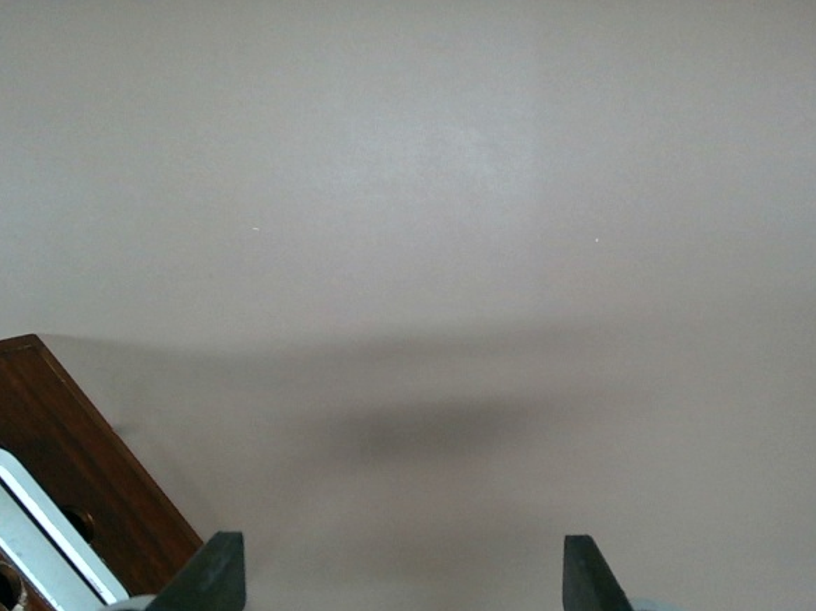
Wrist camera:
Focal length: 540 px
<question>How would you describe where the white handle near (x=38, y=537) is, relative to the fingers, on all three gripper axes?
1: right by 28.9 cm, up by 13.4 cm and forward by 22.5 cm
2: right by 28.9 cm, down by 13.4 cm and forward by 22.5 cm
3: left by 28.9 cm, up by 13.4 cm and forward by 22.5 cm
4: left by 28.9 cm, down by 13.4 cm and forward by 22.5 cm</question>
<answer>4</answer>
